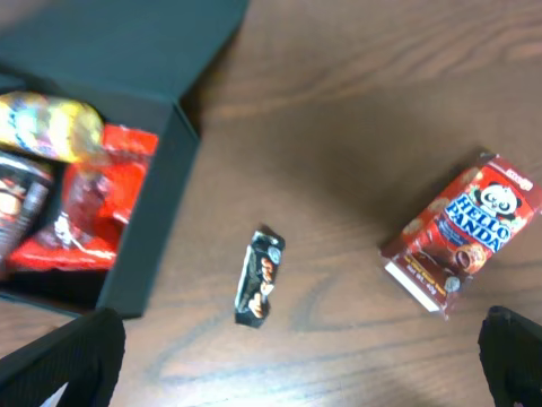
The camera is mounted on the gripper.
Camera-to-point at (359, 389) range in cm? 31.4 cm
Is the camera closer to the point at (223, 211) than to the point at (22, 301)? No
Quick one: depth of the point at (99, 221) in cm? 32.4 cm
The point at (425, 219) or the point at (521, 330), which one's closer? The point at (521, 330)
